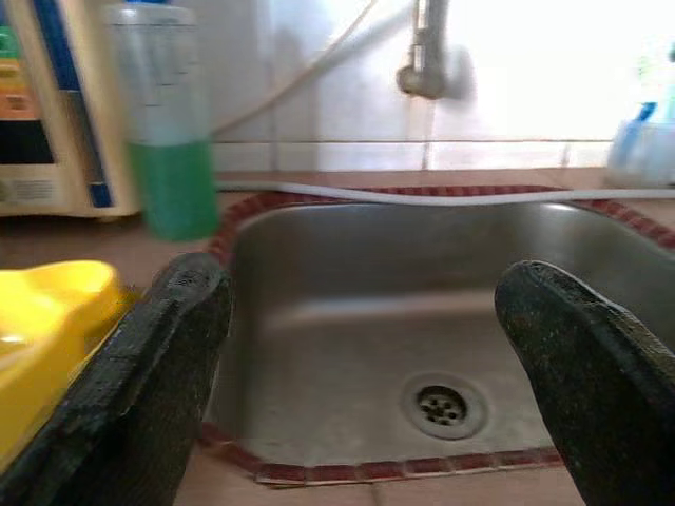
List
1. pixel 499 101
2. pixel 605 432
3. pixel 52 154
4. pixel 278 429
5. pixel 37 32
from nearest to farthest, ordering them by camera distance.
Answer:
pixel 605 432 → pixel 37 32 → pixel 52 154 → pixel 278 429 → pixel 499 101

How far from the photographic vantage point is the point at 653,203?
0.451 m

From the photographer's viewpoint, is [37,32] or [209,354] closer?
[209,354]

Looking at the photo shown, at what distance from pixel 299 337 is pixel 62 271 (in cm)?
30.5

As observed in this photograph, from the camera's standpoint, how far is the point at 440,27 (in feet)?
1.536

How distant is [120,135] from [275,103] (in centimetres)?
21.1

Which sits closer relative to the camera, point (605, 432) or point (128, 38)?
point (605, 432)

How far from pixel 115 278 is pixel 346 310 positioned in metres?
0.335

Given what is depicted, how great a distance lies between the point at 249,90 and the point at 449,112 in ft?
0.788

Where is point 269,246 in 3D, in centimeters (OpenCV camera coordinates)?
(-7.3, -0.6, 43.6)

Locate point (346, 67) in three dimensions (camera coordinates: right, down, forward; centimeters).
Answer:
(0.8, -20.8, 47.6)

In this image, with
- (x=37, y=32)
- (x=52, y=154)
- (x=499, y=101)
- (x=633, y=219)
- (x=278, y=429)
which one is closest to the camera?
(x=37, y=32)

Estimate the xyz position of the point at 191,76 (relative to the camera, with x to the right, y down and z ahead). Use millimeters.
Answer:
(-107, -127, 303)

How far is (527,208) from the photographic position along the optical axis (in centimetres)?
47.5

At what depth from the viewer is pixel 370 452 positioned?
359 mm

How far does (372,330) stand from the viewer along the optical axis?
49.6 cm

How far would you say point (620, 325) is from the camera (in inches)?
2.74

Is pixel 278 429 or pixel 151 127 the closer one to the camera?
pixel 151 127

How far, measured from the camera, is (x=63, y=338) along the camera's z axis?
0.158 meters

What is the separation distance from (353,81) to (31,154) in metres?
0.324

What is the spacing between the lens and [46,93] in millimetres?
291

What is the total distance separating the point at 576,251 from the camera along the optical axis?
470 mm

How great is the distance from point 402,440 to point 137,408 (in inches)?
14.07
